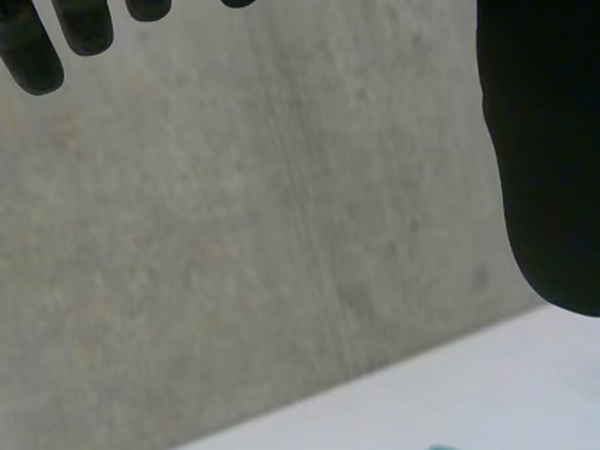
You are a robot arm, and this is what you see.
the surface at (330, 220) depth (from camera) (cm) ... 71.7
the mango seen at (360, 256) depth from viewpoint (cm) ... not found
the surface at (483, 302) distance from the surface at (129, 195) (cm) ... 49.3
